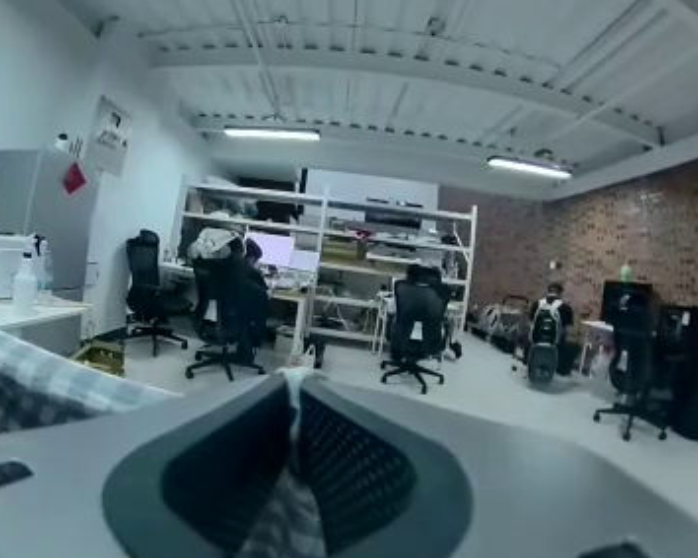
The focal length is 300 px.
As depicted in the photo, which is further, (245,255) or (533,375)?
(533,375)

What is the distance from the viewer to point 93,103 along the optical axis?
1.411 meters

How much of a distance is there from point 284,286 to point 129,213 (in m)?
1.639

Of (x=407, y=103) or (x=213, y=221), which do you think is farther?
(x=213, y=221)

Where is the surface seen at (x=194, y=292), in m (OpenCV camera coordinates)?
(-1.843, 0.208, 3.238)

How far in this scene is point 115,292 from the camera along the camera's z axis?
7.107 feet

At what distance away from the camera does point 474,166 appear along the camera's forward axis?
4007 millimetres

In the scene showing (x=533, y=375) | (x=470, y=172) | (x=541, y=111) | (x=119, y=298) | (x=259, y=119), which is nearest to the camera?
(x=119, y=298)

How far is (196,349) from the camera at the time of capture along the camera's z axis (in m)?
2.573

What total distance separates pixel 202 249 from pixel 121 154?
4.063 ft

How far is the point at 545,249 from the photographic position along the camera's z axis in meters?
4.344

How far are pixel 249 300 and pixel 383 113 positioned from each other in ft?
8.462

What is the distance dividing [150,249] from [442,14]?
3154 millimetres

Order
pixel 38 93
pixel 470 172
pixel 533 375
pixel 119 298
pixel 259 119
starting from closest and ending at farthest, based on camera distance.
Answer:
pixel 38 93 < pixel 119 298 < pixel 533 375 < pixel 259 119 < pixel 470 172

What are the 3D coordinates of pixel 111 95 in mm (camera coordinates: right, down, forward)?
(-1844, -1415, 1558)

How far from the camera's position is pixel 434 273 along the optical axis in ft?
8.621

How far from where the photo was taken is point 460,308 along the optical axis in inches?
142.71

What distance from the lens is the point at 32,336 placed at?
42.23 inches

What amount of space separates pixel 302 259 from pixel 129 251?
170.8 cm

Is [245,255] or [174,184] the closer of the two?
[245,255]

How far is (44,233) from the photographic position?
1.069 metres

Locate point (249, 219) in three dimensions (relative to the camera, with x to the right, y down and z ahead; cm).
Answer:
(-120.4, -70.9, 337.4)

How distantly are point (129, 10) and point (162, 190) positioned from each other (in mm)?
1972
